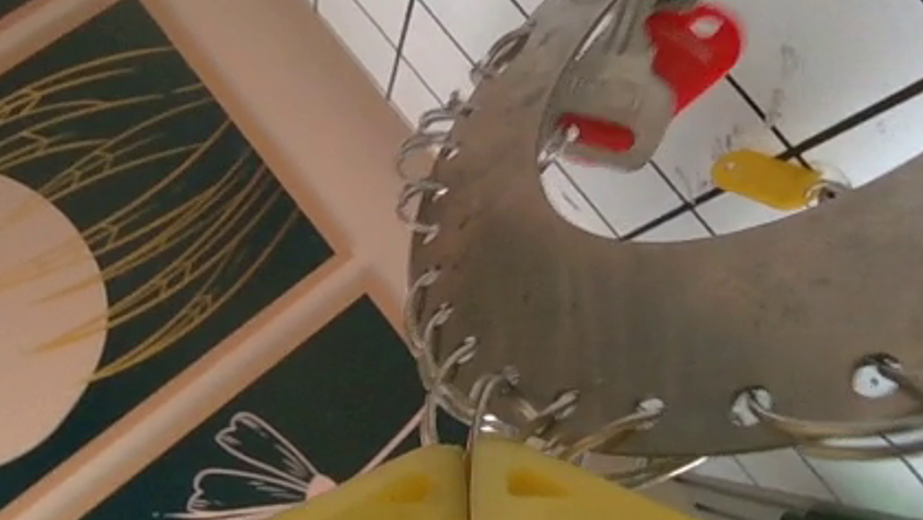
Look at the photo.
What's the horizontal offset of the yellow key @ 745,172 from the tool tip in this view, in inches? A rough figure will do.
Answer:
5 inches right
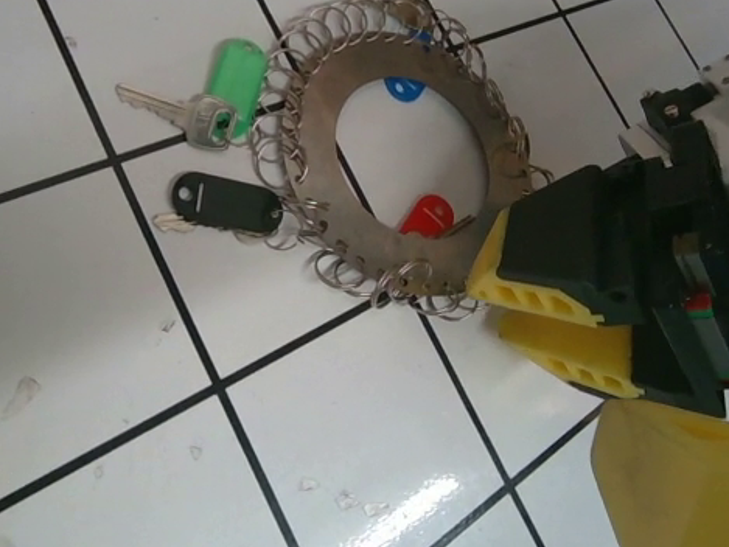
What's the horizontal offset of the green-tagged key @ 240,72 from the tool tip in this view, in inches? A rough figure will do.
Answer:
1 inch left
